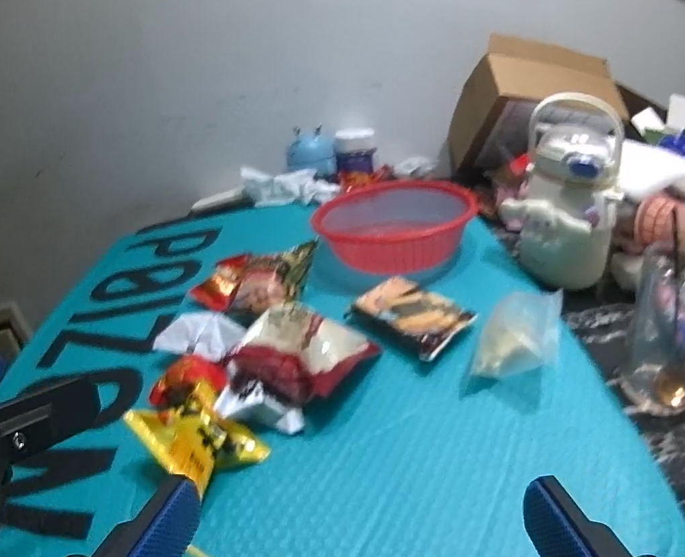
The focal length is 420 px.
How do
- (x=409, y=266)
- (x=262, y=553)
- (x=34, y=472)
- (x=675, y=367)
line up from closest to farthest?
(x=262, y=553), (x=675, y=367), (x=34, y=472), (x=409, y=266)

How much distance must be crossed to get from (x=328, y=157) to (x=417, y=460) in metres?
0.563

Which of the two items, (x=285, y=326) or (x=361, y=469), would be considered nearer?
(x=361, y=469)

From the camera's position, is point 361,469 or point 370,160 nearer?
point 361,469

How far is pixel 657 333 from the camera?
0.226 m

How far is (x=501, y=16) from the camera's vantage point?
2.072ft

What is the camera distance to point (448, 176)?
78.0 centimetres

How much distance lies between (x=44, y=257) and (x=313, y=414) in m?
0.843

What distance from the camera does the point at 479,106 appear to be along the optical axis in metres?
0.572

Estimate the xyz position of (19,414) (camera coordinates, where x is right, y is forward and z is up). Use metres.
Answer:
(-0.100, 0.094, -0.035)

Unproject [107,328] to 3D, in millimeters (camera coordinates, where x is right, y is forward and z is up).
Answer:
(-275, 428, -46)

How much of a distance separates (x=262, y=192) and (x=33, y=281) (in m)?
0.626

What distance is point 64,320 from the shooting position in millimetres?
460

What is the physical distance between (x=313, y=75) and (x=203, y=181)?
0.282 metres

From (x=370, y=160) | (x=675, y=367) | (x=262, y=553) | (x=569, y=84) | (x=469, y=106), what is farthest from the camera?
(x=370, y=160)

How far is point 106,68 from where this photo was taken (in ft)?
2.052

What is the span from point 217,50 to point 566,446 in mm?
764

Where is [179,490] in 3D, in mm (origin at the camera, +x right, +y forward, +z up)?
(-43, 90, -52)

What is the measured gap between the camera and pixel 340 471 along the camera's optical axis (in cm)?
23.6

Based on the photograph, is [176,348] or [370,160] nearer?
[176,348]

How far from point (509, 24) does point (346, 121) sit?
0.372m

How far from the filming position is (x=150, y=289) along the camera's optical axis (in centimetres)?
49.3

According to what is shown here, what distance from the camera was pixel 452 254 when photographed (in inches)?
17.65
